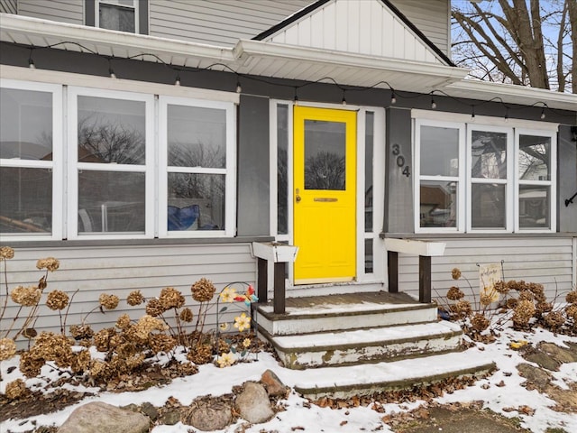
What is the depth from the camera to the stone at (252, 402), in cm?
282.0
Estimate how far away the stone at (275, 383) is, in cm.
302.1
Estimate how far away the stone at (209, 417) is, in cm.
270.3
